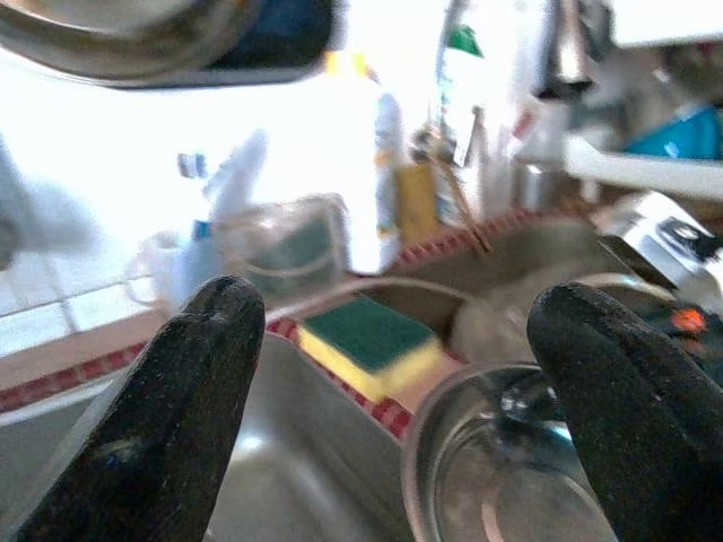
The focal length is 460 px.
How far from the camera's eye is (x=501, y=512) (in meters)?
0.209

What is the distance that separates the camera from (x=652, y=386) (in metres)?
0.066

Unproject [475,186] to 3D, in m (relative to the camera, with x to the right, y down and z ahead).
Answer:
(0.145, -0.106, 0.600)

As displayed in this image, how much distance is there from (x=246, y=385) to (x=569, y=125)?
71.1 centimetres

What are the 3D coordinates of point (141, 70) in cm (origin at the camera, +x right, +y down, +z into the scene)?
(-17.7, -15.6, 36.1)

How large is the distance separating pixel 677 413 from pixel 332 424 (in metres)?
0.332

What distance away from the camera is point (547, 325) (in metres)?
0.097

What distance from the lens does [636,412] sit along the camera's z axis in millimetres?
68

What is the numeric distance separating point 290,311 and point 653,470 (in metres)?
0.382

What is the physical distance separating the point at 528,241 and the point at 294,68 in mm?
401

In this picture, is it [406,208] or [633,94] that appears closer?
[406,208]

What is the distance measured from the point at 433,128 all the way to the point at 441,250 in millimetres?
157

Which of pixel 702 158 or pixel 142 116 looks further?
pixel 702 158

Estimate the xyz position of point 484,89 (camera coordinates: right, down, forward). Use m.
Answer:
(0.145, -0.216, 0.554)

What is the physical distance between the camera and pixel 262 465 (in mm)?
446

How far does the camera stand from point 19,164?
0.372 metres

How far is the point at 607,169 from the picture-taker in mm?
619

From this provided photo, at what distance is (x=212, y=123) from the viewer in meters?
0.448

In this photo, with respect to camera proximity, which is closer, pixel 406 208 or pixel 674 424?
pixel 674 424

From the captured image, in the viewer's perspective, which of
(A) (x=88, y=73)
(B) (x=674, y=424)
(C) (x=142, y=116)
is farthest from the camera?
(C) (x=142, y=116)

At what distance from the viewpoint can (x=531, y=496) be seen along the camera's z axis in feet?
0.701

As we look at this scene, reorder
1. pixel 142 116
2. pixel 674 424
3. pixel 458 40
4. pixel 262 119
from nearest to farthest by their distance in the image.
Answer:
pixel 674 424
pixel 142 116
pixel 262 119
pixel 458 40
